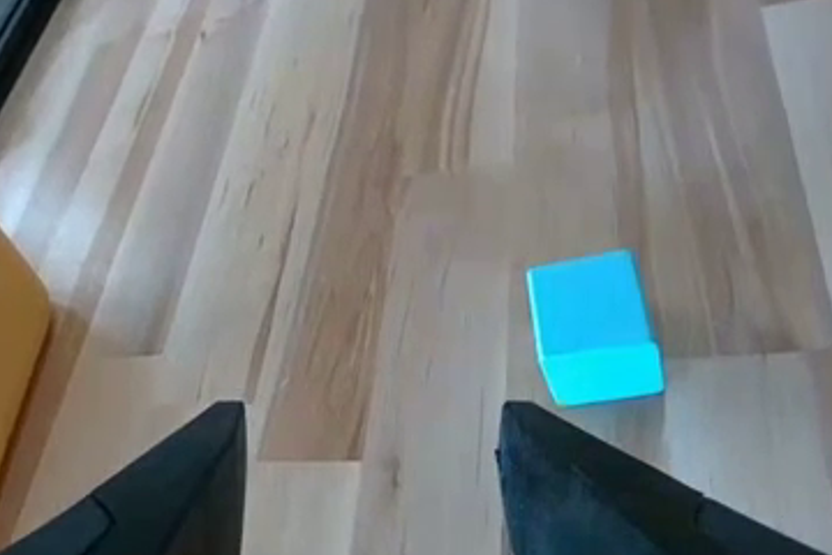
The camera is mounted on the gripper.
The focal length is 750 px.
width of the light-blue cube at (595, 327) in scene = 1.1 in
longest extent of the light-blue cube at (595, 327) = 1.6 in
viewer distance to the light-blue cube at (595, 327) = 7.7 in
